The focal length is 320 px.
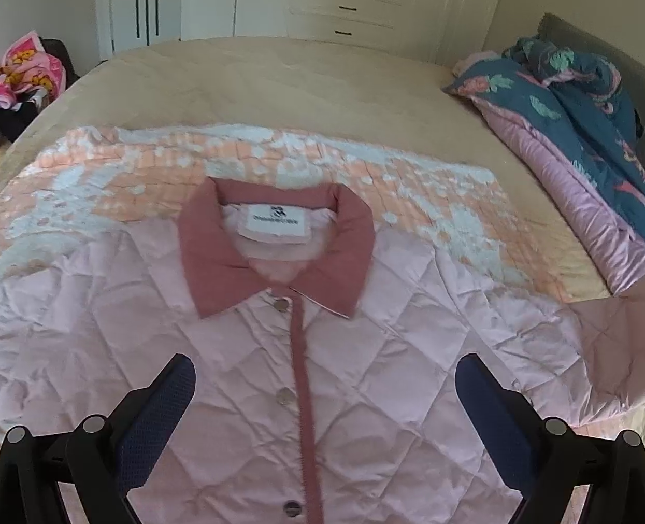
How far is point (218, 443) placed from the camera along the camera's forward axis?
22.3 centimetres

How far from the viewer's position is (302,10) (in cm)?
175.7

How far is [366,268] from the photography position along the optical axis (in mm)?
351

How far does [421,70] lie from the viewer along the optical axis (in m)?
1.193

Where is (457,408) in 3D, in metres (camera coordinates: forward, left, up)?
(0.265, -0.130, -0.140)

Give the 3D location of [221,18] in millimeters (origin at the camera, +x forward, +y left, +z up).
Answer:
(1712, 717, 1746)

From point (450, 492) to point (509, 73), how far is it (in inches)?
47.58

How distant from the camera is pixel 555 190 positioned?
619 mm

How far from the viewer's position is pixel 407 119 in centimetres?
74.5

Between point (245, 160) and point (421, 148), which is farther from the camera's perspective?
point (421, 148)

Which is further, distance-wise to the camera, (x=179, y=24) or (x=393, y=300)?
(x=179, y=24)

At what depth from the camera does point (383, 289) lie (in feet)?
1.128

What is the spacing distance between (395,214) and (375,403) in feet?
0.959

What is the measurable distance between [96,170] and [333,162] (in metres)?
0.418

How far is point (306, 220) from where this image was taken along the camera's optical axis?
396mm

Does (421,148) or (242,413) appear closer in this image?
(242,413)

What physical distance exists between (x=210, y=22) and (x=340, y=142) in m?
2.067

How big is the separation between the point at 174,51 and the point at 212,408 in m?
1.306

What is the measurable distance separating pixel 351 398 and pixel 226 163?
39.2 cm

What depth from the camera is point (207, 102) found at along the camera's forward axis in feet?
2.122

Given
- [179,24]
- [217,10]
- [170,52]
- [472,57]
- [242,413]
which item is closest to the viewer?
[242,413]

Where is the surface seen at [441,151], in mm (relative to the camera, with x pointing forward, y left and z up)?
(659, -269, 253)

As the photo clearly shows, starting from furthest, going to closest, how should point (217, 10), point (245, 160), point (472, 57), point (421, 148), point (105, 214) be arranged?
point (217, 10), point (472, 57), point (421, 148), point (245, 160), point (105, 214)
